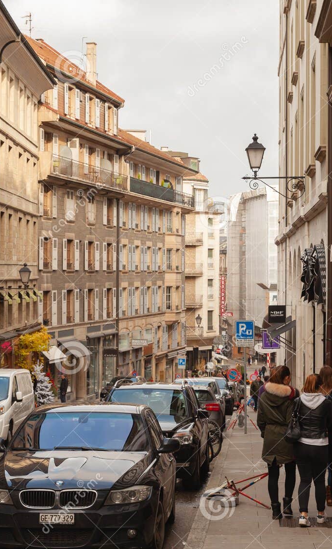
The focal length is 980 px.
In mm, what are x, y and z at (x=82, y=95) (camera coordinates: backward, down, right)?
(-59362, -10864, -5076)

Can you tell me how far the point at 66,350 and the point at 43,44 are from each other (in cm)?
1981

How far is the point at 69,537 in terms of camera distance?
880 cm

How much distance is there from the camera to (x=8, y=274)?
145 feet

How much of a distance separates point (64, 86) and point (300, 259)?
3165 cm

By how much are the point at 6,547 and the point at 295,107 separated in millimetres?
23454

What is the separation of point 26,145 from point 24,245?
505cm

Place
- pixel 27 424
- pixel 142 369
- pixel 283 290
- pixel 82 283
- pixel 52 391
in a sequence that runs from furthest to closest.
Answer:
1. pixel 142 369
2. pixel 82 283
3. pixel 52 391
4. pixel 283 290
5. pixel 27 424

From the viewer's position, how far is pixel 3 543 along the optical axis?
8.83 metres

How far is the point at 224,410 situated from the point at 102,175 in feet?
117

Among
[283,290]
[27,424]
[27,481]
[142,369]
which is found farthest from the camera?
[142,369]

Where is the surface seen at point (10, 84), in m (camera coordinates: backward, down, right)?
(-45.10, -8.76, -7.17)

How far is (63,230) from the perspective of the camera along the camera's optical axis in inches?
2217

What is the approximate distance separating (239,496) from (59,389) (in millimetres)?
39948

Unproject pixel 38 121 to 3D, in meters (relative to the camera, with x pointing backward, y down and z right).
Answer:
(-53.04, -8.30, -6.94)

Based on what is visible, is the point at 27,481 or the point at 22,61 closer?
the point at 27,481

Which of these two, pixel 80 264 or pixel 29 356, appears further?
pixel 80 264

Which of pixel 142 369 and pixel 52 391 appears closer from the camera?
pixel 52 391

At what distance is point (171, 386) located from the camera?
17.4 metres

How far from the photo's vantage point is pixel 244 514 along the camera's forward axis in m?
12.0

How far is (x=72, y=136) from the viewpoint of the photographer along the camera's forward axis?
189 ft

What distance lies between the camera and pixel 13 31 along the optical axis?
136 feet

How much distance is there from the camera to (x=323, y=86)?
67.4 ft
